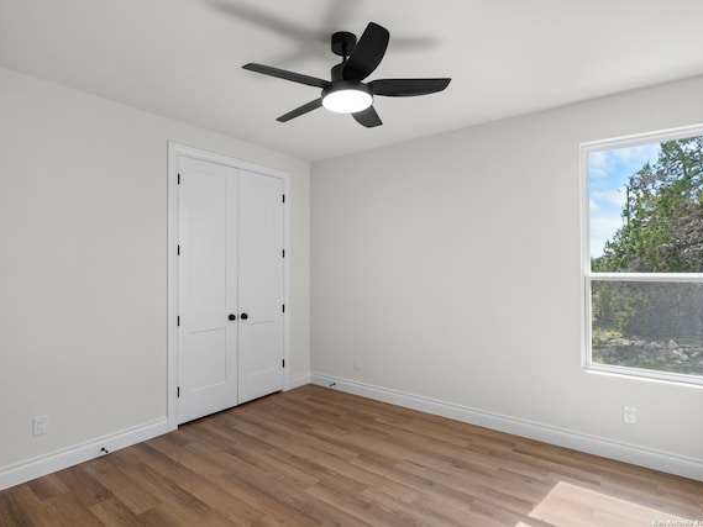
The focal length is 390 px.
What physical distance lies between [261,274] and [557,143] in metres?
3.06

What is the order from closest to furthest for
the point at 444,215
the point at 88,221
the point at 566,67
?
1. the point at 566,67
2. the point at 88,221
3. the point at 444,215

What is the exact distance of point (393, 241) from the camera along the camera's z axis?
4.05 m

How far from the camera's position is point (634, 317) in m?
2.78

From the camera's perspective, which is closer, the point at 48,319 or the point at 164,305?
the point at 48,319

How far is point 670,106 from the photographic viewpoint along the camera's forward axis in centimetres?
260

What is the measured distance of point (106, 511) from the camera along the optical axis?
228cm

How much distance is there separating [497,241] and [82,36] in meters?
3.19

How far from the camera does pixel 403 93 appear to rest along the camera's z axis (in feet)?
7.07

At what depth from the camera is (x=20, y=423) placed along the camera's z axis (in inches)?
103

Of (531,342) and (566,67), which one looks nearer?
(566,67)

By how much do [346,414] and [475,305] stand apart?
160 centimetres

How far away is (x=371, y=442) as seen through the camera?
10.2 ft

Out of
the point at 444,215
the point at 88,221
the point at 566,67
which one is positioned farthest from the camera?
the point at 444,215

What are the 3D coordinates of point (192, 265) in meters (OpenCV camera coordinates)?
(-1.45, 0.02, 3.58)

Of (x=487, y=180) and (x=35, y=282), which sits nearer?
(x=35, y=282)

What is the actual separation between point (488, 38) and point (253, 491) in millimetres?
3062

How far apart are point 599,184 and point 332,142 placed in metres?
2.46

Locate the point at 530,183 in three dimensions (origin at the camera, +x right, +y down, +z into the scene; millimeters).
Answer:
(1492, -668, 3170)

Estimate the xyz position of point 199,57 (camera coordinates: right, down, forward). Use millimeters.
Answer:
(-934, -1272, 2413)

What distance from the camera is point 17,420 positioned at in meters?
2.59

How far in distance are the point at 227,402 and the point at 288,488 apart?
1595 millimetres

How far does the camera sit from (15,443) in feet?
8.46
